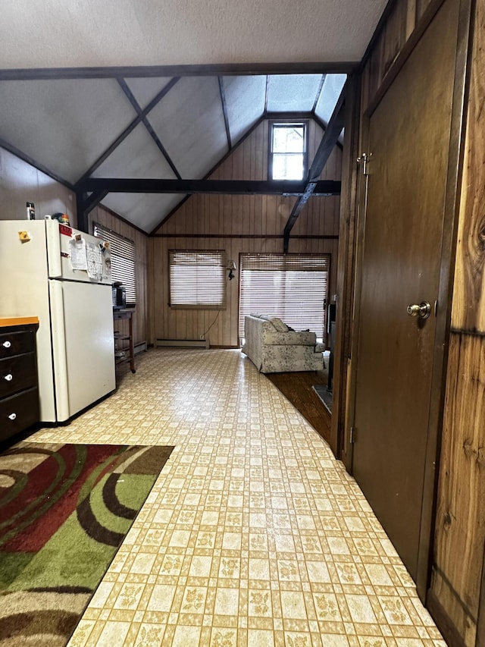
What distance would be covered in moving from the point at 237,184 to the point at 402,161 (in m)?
3.13

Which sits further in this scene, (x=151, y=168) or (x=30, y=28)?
(x=151, y=168)

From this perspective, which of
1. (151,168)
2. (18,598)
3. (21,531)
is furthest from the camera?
(151,168)

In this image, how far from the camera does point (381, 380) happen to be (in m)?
1.25

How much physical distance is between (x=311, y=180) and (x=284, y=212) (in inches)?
86.4

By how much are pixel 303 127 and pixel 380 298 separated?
6223mm

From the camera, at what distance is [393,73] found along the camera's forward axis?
3.87 feet

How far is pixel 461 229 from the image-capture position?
79cm

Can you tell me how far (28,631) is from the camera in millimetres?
813

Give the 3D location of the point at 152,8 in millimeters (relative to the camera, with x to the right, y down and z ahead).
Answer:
(-433, -1517, 1276)

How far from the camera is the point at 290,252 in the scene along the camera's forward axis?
5945 millimetres

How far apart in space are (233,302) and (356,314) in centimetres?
458

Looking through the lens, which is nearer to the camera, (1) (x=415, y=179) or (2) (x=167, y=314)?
(1) (x=415, y=179)

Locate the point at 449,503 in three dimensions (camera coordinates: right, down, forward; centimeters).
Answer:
(64, 56, 82)

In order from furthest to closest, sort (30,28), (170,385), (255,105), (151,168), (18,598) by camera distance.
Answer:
(255,105) > (151,168) > (170,385) > (30,28) > (18,598)

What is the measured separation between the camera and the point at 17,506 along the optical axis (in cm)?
132

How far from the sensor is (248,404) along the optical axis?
265 centimetres

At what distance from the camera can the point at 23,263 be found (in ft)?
6.53

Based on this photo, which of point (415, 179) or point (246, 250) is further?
point (246, 250)

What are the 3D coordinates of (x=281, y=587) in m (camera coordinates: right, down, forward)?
(0.14, 0.95, 0.95)

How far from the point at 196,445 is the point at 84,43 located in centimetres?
253

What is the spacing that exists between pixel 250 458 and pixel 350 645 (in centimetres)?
99

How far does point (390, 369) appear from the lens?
3.84ft
